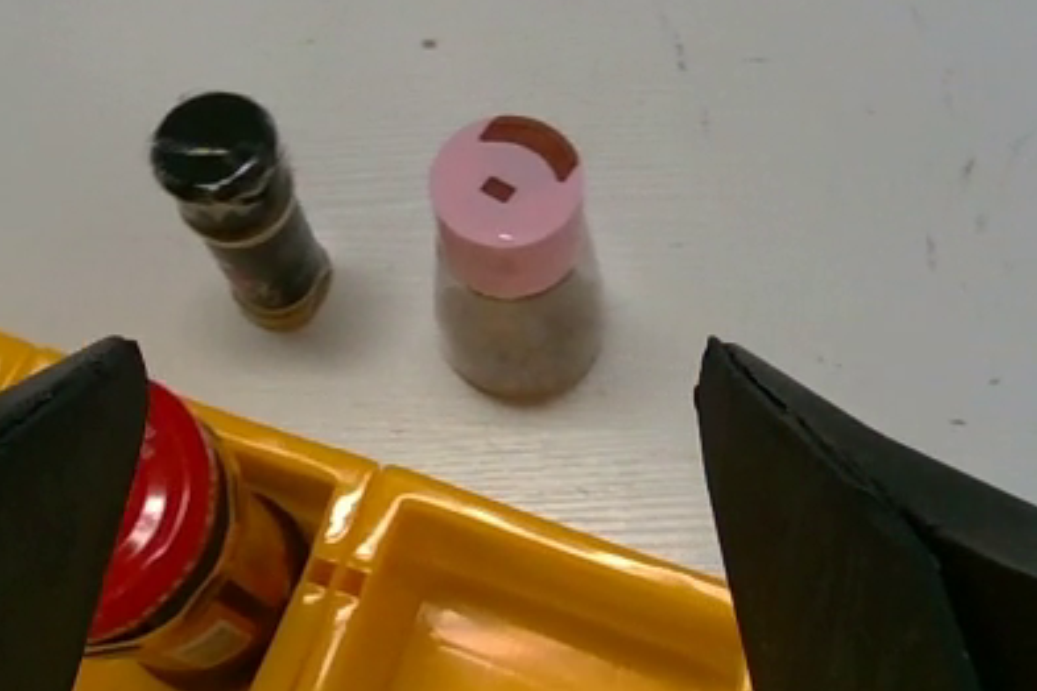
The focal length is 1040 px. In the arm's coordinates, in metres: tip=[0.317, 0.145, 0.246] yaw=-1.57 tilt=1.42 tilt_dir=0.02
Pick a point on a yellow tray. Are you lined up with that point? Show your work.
Yellow tray: at (494, 687)
Going straight down, the gripper lands at: (520, 643)
Offset right in the image ≈ -0.008 m
Offset up in the image ≈ -0.014 m
Image right, in the arm's axes = (cos(yaw), sin(yaw)) = (cos(-1.57), sin(-1.57)) = (0.001, -1.000)
Image up, in the arm's axes = (-sin(yaw), cos(yaw)) = (1.000, 0.001)
Move = offset right · image right + offset up · image up = -0.008 · (0.001, -1.000) + (-0.014) · (1.000, 0.001) = (-0.014, 0.008) m
Target = tip + move = (0.317, 0.145) + (-0.014, 0.008) = (0.303, 0.153) m
Length of the move = √((-0.014)² + 0.008²) = 0.016 m
Lined up (within 0.02 m)? 0.016 < 0.02, so yes
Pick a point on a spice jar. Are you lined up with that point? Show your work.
Spice jar: at (518, 301)
Going straight down, the gripper lands at: (520, 643)
Offset right in the image ≈ 0.007 m
Offset up in the image ≈ 0.090 m
Image right, in the arm's axes = (cos(yaw), sin(yaw)) = (cos(-1.57), sin(-1.57)) = (0.001, -1.000)
Image up, in the arm's axes = (-sin(yaw), cos(yaw)) = (1.000, 0.001)
Move = offset right · image right + offset up · image up = 0.007 · (0.001, -1.000) + 0.090 · (1.000, 0.001) = (0.090, -0.007) m
Target = tip + move = (0.317, 0.145) + (0.090, -0.007) = (0.407, 0.138) m
Length of the move = √(0.090² + (-0.007)²) = 0.090 m
Lined up (within 0.02 m)? 0.090 ≥ 0.02, so no
